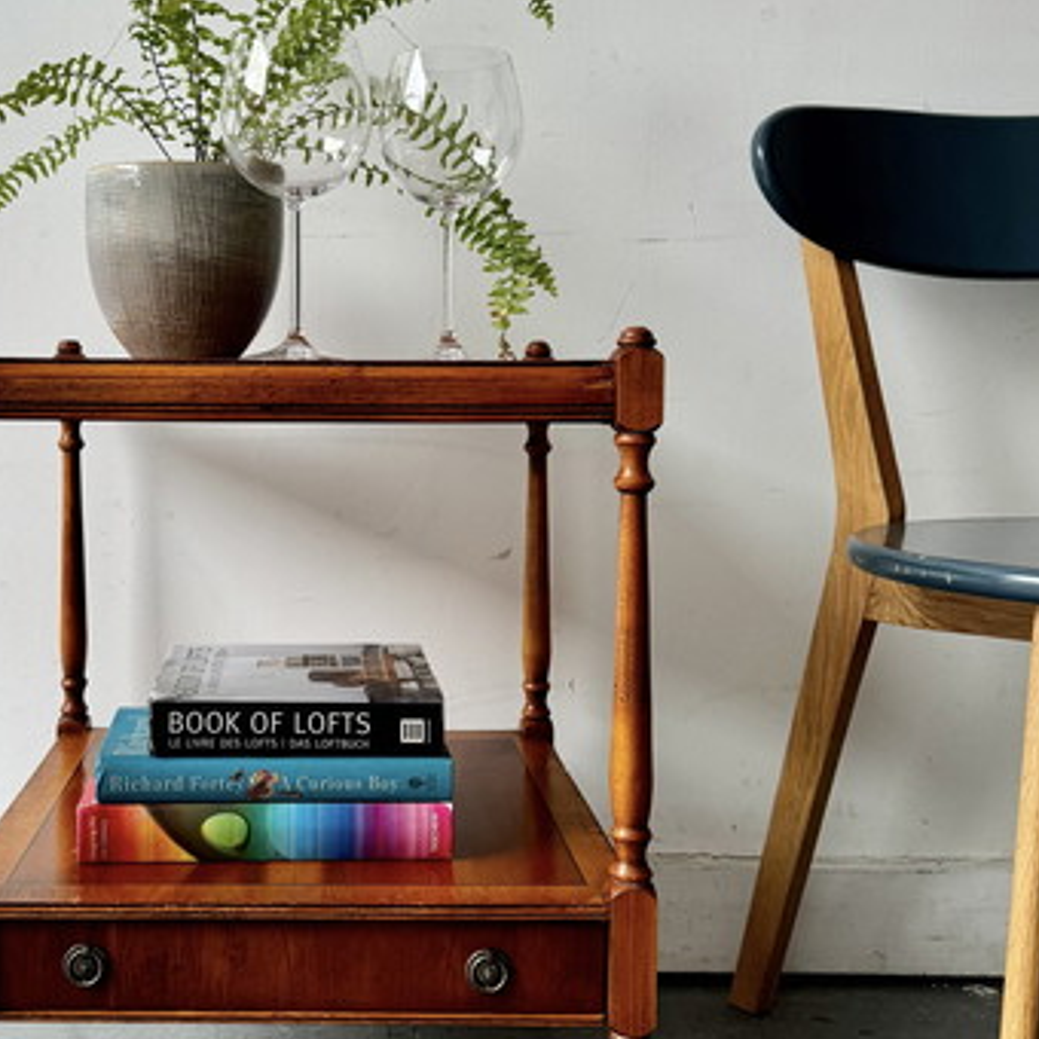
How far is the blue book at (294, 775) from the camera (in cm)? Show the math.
Edges: (94, 755), (451, 757)
Physical size ≈ 23.6 cm
Size in pixels = √((451 - 94)² + (757 - 755)²) = 357 px
Focal length ≈ 1520 px
Distance = focal length · physical size / size in pixels = 1520 · 23.6 / 357 = 100.5 cm
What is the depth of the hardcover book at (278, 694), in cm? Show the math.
Edges: (148, 704), (444, 700)
Physical size ≈ 19.6 cm
Size in pixels = √((444 - 148)² + (704 - 700)²) = 296 px
Distance = focal length · physical size / size in pixels = 1520 · 19.6 / 296 = 100.6 cm
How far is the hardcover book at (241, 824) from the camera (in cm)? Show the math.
Edges: (75, 824), (454, 824)
Physical size ≈ 25.0 cm
Size in pixels = 454 - 75 = 379 px
Distance = focal length · physical size / size in pixels = 1520 · 25.0 / 379 = 100.3 cm
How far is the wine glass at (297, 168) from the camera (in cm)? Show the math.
Edges: (267, 39), (267, 363)
Physical size ≈ 22.4 cm
Size in pixels = 363 - 39 = 324 px
Distance = focal length · physical size / size in pixels = 1520 · 22.4 / 324 = 105.1 cm
